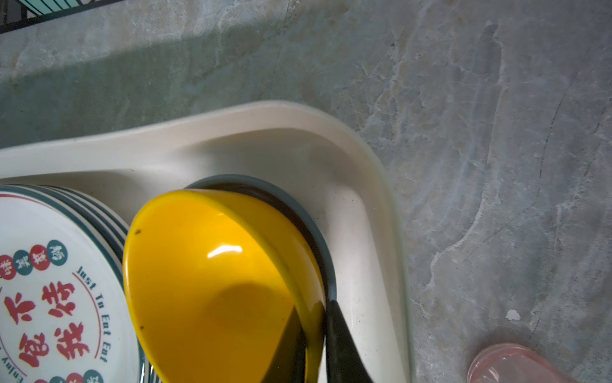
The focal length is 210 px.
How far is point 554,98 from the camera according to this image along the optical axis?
0.445 feet

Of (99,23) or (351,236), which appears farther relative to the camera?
(99,23)

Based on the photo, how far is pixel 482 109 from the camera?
0.141 metres

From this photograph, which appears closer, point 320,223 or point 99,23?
point 320,223

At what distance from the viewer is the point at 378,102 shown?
15.0 cm

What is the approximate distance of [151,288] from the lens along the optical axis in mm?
115

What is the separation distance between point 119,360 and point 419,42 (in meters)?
0.295

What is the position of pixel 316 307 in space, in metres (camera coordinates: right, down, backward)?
(0.001, 0.040, -0.078)

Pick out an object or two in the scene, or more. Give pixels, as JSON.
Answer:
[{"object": "blue-grey bowl", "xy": [245, 179]}]

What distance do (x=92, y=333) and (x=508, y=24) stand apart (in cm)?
34.9

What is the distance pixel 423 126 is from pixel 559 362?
172 mm

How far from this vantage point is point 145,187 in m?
0.169

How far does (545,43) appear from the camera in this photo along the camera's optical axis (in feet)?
0.443

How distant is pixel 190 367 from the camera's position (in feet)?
0.379

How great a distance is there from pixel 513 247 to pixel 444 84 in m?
0.111

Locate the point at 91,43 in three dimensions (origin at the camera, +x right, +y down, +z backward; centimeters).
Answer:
(-18.5, -11.3, -17.8)

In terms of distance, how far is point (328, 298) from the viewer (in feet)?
0.383
